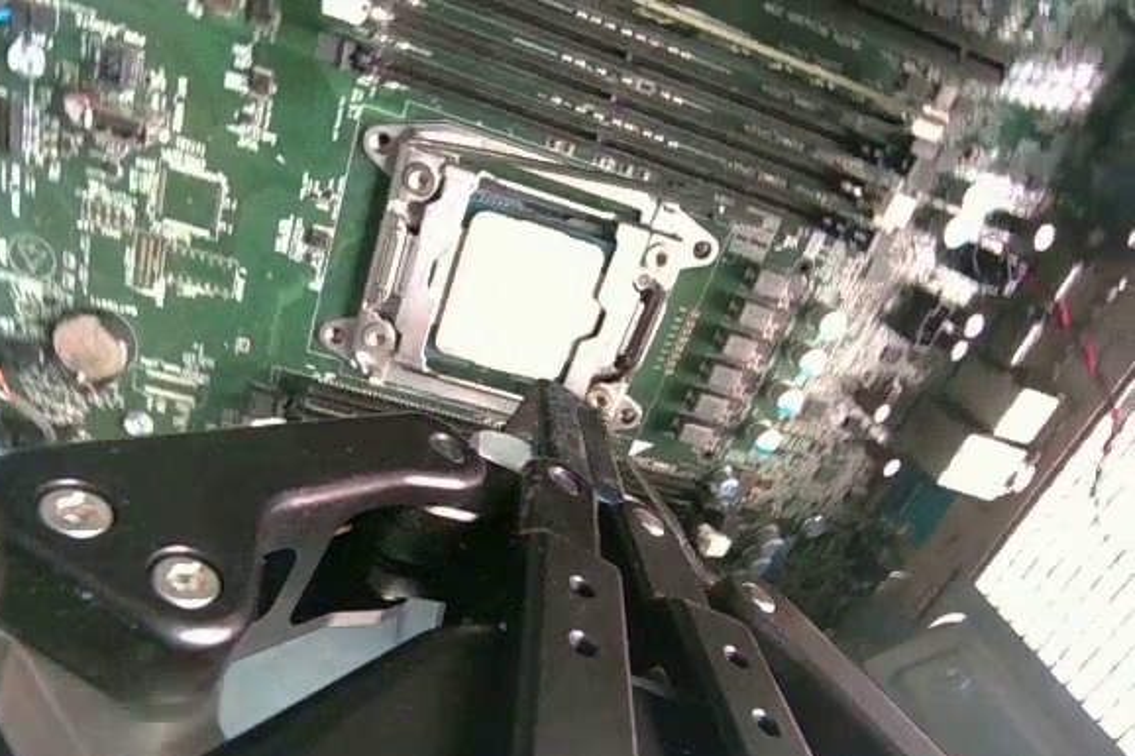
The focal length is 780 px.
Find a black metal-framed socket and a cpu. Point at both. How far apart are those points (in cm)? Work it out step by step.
Black metal-framed socket: pixel (391, 252), depth ~ 21.5 cm
Cpu: pixel (525, 295), depth ~ 22.2 cm
Offset in the image plane ~ 3.9 cm
Depth offset = 22.2 - 21.5 = 0.7 cm
Distance = sqrt(offset in the image plane**2 + depth offset**2) = sqrt(3.9**2 + 0.7**2) = 4.0 cm
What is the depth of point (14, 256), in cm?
21.6
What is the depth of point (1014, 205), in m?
0.224
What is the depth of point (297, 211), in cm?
21.5
